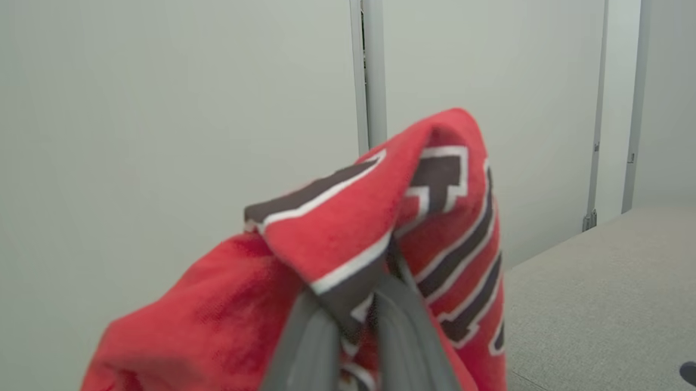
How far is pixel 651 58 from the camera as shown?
43.36 inches

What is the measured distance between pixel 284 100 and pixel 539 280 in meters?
0.55

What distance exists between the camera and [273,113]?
65.6 centimetres

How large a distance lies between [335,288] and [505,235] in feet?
3.89

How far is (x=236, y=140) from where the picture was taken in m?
0.63

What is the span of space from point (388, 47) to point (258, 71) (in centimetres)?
29.0

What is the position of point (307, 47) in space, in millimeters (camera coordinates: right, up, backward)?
(-71, 268, -673)

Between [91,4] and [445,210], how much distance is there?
0.60m

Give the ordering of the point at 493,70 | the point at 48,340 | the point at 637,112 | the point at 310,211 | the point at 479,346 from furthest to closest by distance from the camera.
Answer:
1. the point at 637,112
2. the point at 493,70
3. the point at 48,340
4. the point at 479,346
5. the point at 310,211

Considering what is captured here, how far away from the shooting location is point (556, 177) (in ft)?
4.15

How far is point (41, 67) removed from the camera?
47.2cm

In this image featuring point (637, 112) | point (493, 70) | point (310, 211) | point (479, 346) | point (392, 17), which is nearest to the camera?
point (310, 211)

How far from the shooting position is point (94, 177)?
0.52 meters

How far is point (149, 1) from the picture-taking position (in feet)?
1.73

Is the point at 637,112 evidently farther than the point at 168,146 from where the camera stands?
Yes

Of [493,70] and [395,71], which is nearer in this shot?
[395,71]

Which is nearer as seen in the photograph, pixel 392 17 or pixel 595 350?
pixel 595 350

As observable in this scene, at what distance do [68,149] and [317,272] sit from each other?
57.2cm

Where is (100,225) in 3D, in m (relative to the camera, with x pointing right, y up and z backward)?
(-0.351, -0.043, -0.536)

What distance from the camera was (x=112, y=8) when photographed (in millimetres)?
504

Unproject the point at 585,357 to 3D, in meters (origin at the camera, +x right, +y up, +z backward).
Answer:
(0.299, -0.205, -0.441)

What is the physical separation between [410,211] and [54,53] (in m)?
0.58

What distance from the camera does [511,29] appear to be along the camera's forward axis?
0.99m
